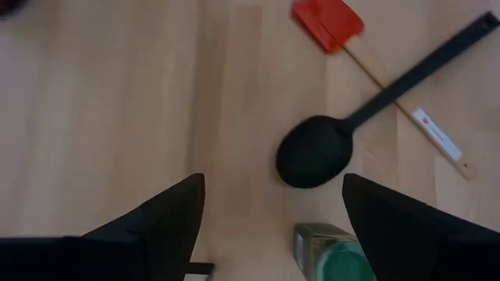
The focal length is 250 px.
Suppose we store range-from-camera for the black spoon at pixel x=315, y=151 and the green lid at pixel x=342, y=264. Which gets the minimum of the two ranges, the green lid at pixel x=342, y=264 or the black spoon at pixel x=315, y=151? The green lid
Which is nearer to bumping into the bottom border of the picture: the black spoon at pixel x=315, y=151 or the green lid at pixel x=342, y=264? The green lid
